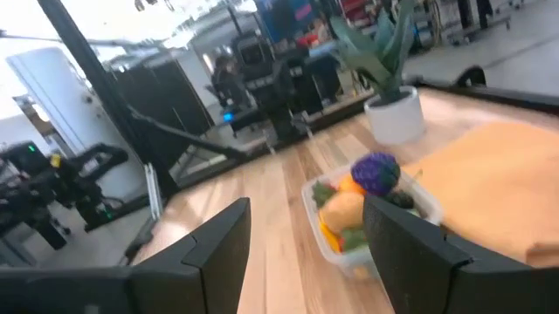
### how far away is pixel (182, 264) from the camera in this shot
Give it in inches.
About 2 in from the camera.

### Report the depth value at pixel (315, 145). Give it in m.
It's 0.68 m away.

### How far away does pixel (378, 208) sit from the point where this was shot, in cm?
Roughly 9 cm.

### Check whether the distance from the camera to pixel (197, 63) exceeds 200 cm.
Yes

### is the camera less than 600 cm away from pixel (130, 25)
Yes

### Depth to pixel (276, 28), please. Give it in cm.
Close to 139 cm.

